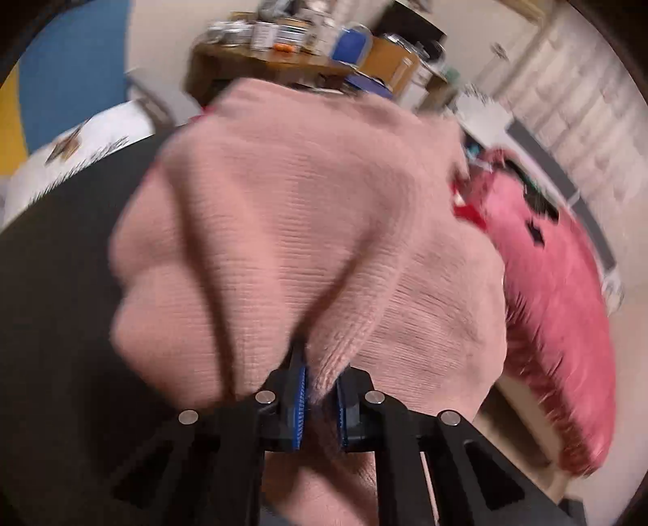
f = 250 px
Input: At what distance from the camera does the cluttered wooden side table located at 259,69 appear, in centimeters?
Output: 65.6
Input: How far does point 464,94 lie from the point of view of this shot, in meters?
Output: 1.561
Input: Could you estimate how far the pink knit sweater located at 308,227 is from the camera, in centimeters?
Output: 11.5
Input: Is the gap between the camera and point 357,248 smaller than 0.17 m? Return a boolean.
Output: true
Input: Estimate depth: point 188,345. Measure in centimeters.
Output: 9.3
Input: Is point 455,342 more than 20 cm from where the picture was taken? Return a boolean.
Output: false
